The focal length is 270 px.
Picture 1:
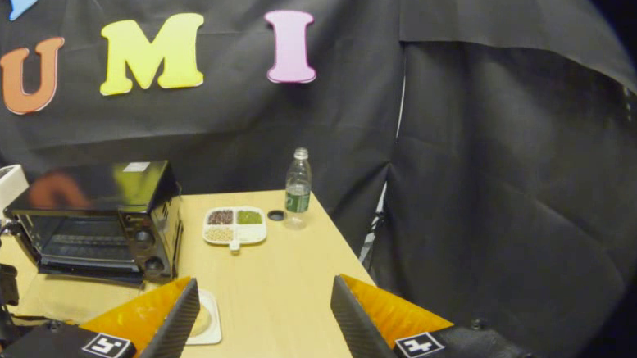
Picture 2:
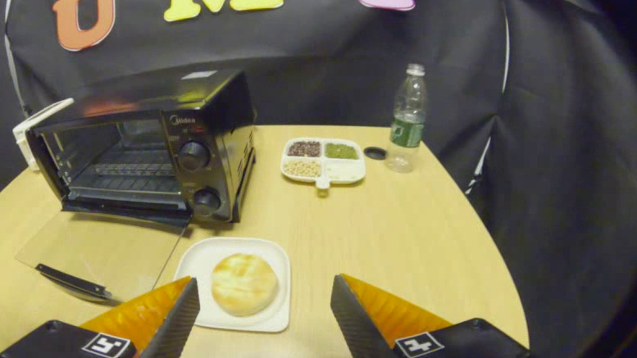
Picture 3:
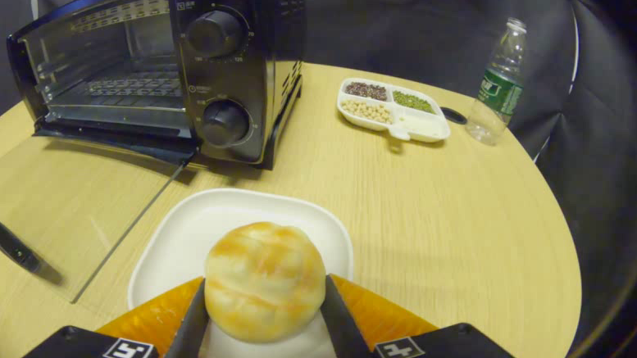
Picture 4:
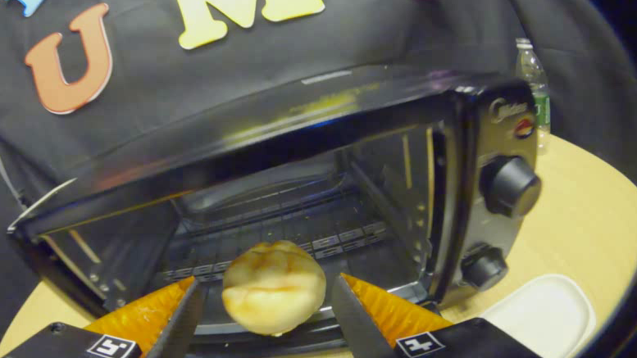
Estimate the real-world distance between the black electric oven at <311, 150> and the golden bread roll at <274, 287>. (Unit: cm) 12cm
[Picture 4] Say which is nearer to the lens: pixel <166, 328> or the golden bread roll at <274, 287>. pixel <166, 328>
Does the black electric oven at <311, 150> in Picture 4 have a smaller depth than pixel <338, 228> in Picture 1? yes
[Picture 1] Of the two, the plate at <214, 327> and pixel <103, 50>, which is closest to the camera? the plate at <214, 327>
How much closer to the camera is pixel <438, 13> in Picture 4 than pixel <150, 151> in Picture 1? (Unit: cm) 21cm
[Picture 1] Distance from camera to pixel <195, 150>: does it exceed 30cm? yes
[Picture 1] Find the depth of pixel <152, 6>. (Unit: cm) 54cm
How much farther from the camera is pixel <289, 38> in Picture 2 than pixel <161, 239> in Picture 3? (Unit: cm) 46cm
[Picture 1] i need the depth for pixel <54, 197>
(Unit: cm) 30cm
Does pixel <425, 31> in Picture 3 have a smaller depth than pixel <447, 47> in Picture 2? yes
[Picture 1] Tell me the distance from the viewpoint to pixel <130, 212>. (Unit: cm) 32cm
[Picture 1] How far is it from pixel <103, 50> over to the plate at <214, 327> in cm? 94cm
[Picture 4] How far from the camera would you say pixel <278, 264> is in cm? 18cm
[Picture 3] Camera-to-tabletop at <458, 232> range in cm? 21cm
